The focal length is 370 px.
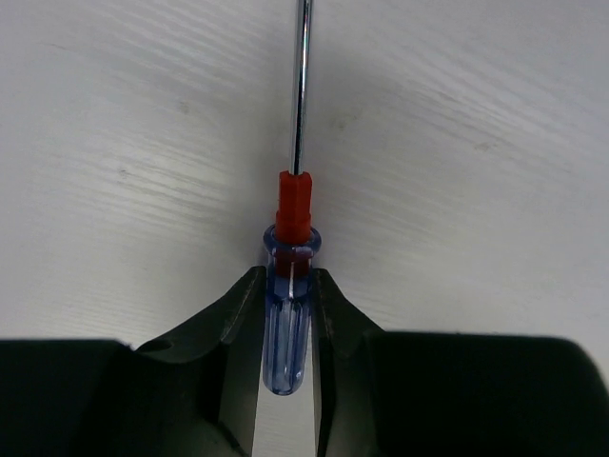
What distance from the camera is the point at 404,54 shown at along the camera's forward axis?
117 millimetres

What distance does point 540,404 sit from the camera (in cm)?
3.0

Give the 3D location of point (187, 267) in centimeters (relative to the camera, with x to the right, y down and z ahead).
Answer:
(-4.4, 1.3, 14.7)

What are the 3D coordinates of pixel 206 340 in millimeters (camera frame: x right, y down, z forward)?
(-19, 22, 76)

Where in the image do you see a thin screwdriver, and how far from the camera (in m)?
(288, 319), 0.141 m

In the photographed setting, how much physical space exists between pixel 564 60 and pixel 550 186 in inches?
1.81

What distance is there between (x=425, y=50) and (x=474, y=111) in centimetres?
2.8

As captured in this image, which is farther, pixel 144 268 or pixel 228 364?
pixel 144 268

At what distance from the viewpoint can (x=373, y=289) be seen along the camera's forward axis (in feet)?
0.529

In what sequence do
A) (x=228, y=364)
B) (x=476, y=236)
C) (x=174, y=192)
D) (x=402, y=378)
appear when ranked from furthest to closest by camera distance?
(x=476, y=236) > (x=174, y=192) > (x=228, y=364) > (x=402, y=378)

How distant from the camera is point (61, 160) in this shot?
0.122m

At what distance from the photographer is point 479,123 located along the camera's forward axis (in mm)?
130

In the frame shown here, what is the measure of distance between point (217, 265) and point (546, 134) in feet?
0.435

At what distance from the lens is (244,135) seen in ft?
0.407

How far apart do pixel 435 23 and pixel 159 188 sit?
10.5cm

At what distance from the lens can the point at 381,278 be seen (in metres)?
0.159

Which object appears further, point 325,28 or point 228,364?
point 325,28

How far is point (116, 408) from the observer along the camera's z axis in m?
0.035
